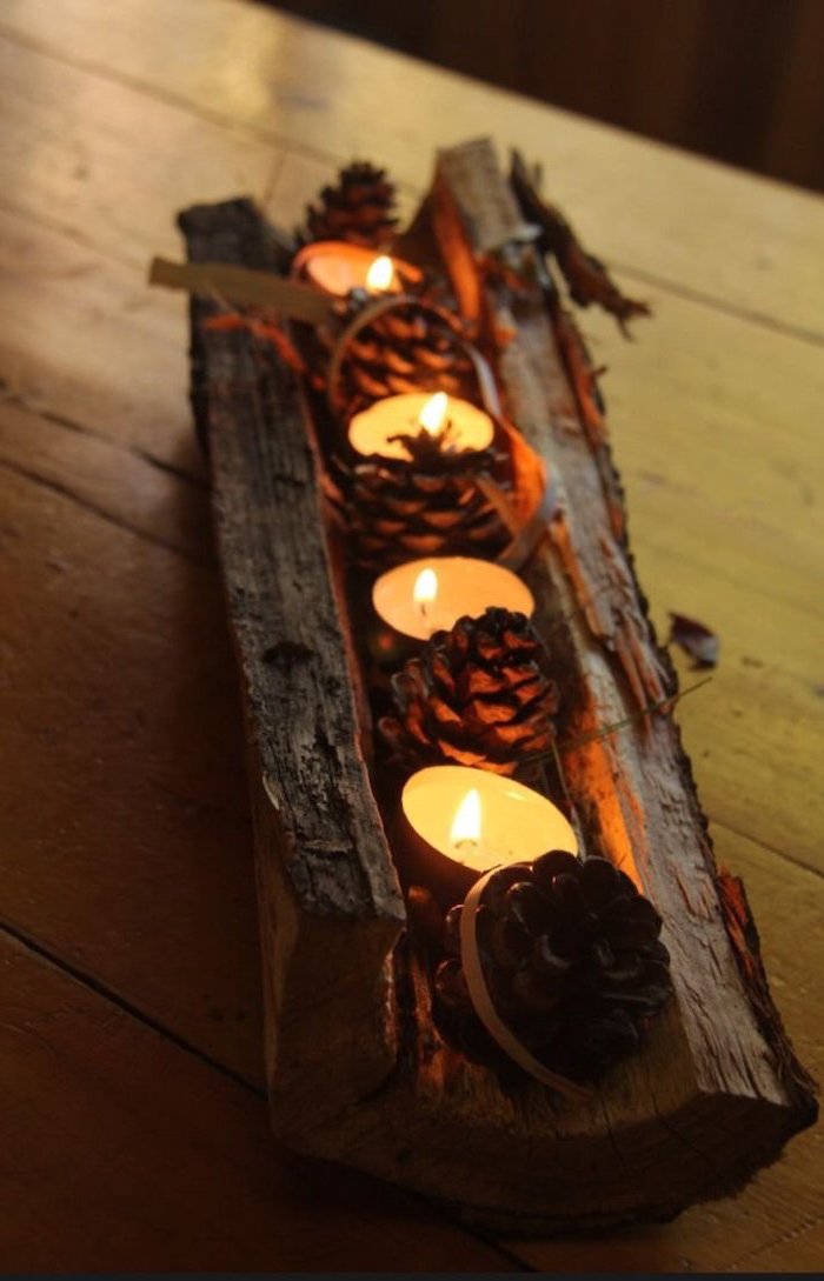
**Question:** What's the z-distance of the dark pine cone near (558, 966) from the camera?
**Answer:** The depth is 462 millimetres.

**Question:** What's the length of the vector from the split log candle holder near (343, 788) to the dark pine cone near (558, 966)?
**Answer:** The distance is about 55 millimetres.

**Question:** i need the depth for the surface at (527, 664)
**Answer:** Roughly 517 millimetres from the viewpoint.

**Question:** What distance is the split log candle holder from the camera at?
**Answer:** Looks like 479 millimetres.

**Question:** What distance separates the twig from the camera?
**Answer:** I'd estimate 529 millimetres.

